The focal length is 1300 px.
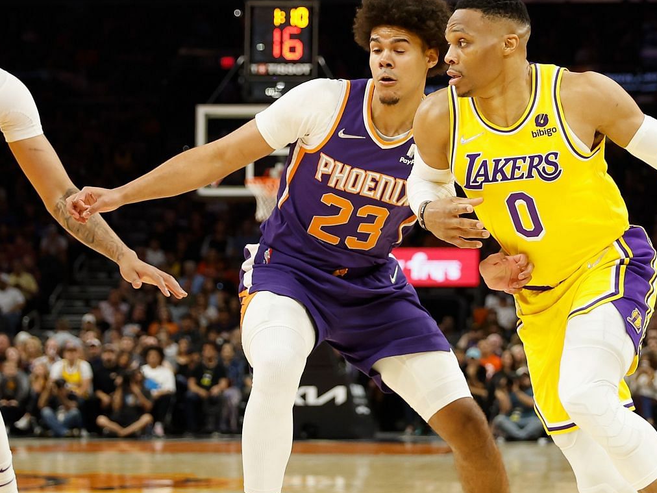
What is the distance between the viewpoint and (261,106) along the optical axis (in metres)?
13.9

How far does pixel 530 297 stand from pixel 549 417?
43 centimetres

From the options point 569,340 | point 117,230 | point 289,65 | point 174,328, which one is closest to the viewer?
point 569,340

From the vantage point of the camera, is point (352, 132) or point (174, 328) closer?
point (352, 132)

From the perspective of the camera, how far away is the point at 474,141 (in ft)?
14.9

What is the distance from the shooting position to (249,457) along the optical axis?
4677 mm

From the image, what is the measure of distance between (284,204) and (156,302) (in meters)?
13.8

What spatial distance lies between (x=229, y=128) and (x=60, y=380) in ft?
11.7

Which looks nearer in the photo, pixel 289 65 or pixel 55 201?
pixel 55 201

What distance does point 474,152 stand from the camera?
4518 millimetres

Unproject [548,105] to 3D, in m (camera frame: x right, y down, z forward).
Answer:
(0.75, -0.48, 4.50)

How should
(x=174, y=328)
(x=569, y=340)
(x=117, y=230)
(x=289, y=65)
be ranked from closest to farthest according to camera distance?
(x=569, y=340) < (x=289, y=65) < (x=174, y=328) < (x=117, y=230)

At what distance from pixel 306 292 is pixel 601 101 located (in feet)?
4.14

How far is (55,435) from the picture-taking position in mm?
14694

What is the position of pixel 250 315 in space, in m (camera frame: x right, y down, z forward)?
(-0.29, 0.25, 4.79)

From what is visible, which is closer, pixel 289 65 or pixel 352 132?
pixel 352 132

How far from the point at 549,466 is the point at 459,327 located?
783 centimetres

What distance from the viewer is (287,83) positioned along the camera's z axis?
14080 millimetres

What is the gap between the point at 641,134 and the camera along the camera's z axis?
4442 mm

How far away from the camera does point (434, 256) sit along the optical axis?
15.9 meters

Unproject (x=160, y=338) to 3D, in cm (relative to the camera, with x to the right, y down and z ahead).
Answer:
(-209, 115, 1615)

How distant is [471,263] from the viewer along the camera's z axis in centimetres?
1594

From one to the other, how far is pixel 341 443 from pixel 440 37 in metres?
9.47
